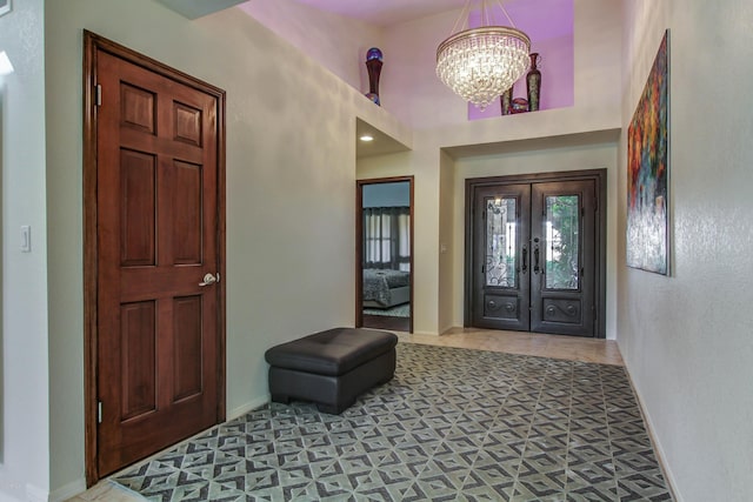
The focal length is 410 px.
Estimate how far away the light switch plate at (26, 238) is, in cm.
181.7
